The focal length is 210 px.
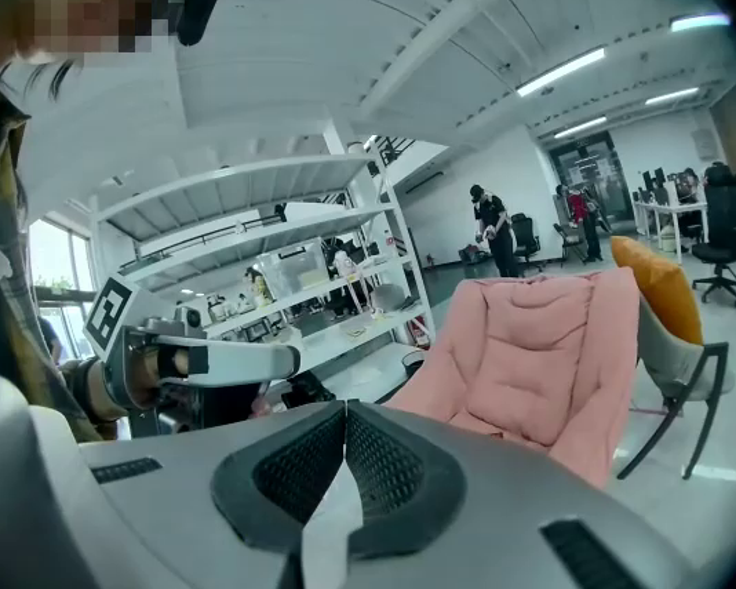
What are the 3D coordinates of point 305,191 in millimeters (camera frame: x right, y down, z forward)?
(-538, -913, 1666)

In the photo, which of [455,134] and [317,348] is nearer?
[317,348]

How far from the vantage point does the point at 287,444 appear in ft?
0.201

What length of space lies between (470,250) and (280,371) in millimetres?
5048

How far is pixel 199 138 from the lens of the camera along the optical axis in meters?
1.210

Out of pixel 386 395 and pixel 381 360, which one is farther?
pixel 381 360

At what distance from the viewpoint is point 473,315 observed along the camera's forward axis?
0.763 m

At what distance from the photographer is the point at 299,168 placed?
125.2 centimetres

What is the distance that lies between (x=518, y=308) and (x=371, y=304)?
107.7cm

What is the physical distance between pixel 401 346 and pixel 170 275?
6.454ft

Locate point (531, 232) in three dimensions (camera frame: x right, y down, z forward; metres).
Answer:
(3.116, -1.163, 3.391)

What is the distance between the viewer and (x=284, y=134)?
1.713m

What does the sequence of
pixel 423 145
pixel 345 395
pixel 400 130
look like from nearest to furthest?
1. pixel 345 395
2. pixel 400 130
3. pixel 423 145

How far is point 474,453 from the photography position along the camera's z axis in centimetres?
5.9

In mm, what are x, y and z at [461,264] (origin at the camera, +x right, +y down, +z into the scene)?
(2256, -729, 4863)

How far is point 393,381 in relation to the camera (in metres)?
1.556

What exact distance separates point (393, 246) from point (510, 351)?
113.8 centimetres

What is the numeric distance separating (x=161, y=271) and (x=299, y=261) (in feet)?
2.595

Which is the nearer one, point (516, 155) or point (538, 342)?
point (538, 342)

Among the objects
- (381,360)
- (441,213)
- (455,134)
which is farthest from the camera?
(441,213)

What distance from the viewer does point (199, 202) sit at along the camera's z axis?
1.062 meters

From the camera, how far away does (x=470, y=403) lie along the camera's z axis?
675 mm

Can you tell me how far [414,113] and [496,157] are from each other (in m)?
2.254
